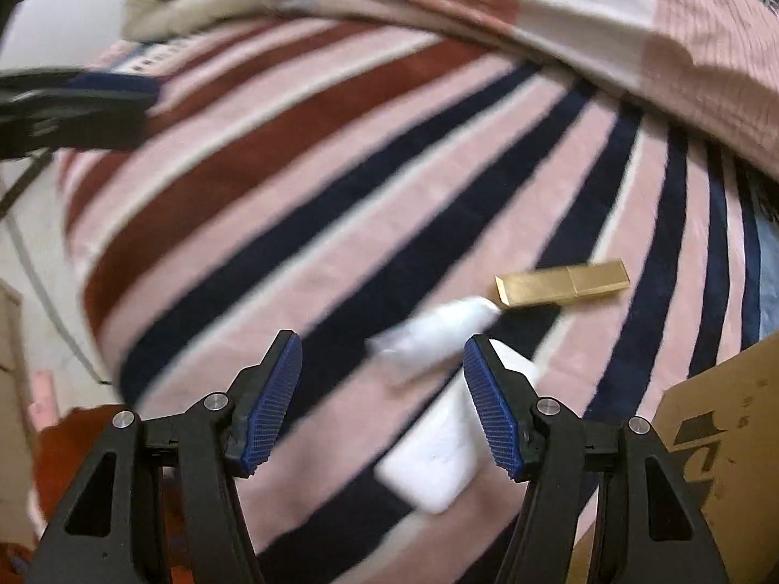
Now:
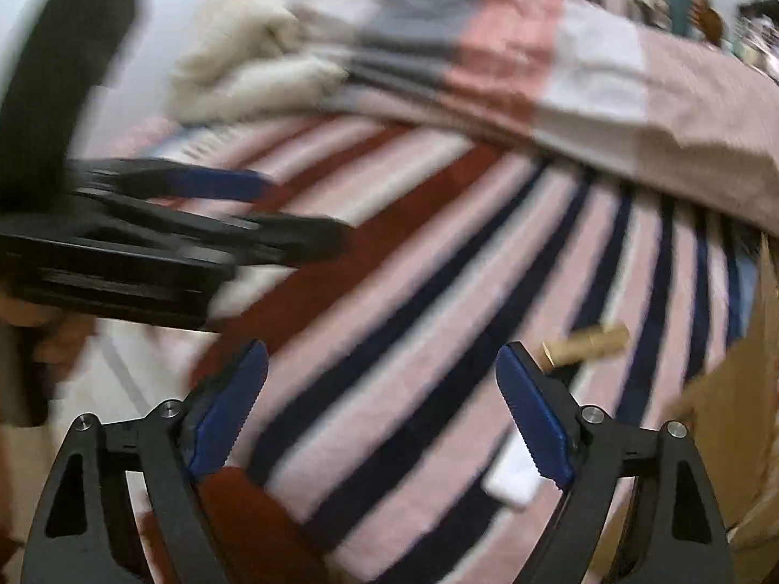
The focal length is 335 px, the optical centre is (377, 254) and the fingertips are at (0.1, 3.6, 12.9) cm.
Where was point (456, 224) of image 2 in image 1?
[401, 116]
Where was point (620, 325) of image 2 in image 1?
[615, 265]
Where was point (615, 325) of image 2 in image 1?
[608, 263]
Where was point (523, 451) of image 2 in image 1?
[448, 433]
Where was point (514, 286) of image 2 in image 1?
[469, 194]
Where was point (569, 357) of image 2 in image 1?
[540, 300]
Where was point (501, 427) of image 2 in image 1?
[421, 395]
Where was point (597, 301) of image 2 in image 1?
[585, 229]
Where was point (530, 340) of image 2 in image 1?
[485, 268]
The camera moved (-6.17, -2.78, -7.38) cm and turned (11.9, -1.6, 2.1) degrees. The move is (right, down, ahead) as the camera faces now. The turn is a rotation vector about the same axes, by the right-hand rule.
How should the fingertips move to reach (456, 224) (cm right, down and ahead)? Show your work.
Same point in image 1: (401, 116)
Lens distortion: small
With the camera's turn undone = (401, 116) rotated by (-11.9, 1.6, -2.1) degrees = (405, 191)
Disparity in x = 405 - 456 = -51 px
Pixels from centre = 405 - 377 = 28 px
Depth = (focal length * move right - pixels from centre * move ahead) / disparity = (335 * (-6.17) - 28 * (-7.38)) / (-51) = (-2066.95 - (-206.64)) / (-51) = -1860.31 / (-51) = 36.5 cm
Right of the camera = (x - centre x) * depth / focal length = (456 - 377) * 36.5 / 335 = 8.6 cm
Down from the camera = (y - centre y) * depth / focal length = (224 - 254) * 36.5 / 335 = -3.3 cm
Offset = (right, down, depth) - fingertips = (8.6, -3.3, 36.5) - (0.1, 3.6, 12.9) = (8.5, -6.9, 23.6) cm
Would closing now pinch that exact spot? no
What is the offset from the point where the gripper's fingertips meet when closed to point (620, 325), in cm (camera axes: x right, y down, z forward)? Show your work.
Same point in image 1: (615, 265)
Lens distortion: too large to triangulate
Estimated depth: about 23.3 cm
Right of the camera: about 21.4 cm
Down from the camera: about 6.3 cm
Offset = (right, down, depth) - fingertips = (21.4, 6.3, 23.3) - (0.1, 3.6, 12.9) = (21.3, 2.7, 10.4) cm
Would closing now pinch that exact spot? no
